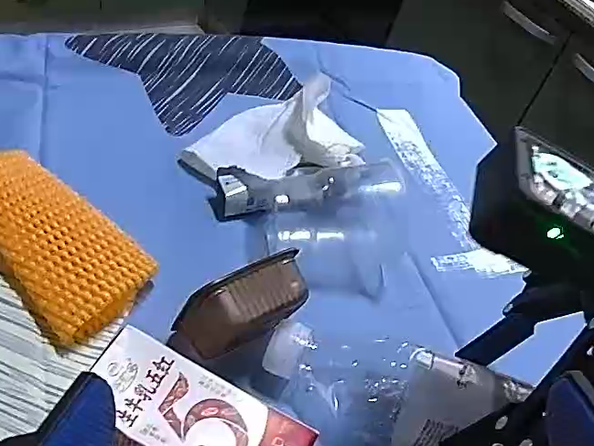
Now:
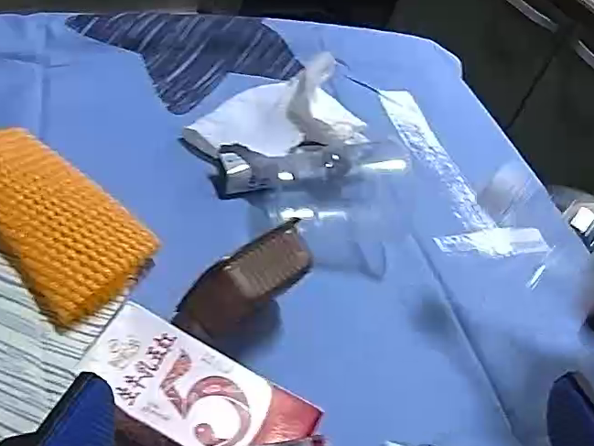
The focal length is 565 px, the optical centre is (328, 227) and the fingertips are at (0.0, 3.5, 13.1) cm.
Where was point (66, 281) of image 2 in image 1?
[66, 304]
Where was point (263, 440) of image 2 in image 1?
out of view
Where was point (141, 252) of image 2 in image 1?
[140, 275]
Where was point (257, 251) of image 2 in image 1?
[250, 278]
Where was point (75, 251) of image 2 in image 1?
[74, 274]
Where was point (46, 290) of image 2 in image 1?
[46, 313]
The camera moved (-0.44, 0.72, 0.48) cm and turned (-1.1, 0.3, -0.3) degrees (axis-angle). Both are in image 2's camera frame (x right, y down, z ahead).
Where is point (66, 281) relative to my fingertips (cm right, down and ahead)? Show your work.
In image 1: (66, 304)
Lens distortion: too large to triangulate
Depth ~ 27.9 cm
Right of the camera ~ -14.1 cm
Down from the camera ~ 2.9 cm
Offset = (right, down, depth) - fingertips = (-14.1, 2.9, 27.9) - (0.0, 3.5, 13.1) = (-14.1, -0.6, 14.8) cm
Between the fingers? no
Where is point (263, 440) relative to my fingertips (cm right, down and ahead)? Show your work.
In image 1: out of view, so can't triangulate
Depth ~ 24.3 cm
Right of the camera ~ -3.0 cm
Down from the camera ~ 9.7 cm
Offset = (right, down, depth) - fingertips = (-3.0, 9.7, 24.3) - (0.0, 3.5, 13.1) = (-3.0, 6.2, 11.2) cm
Between the fingers? no
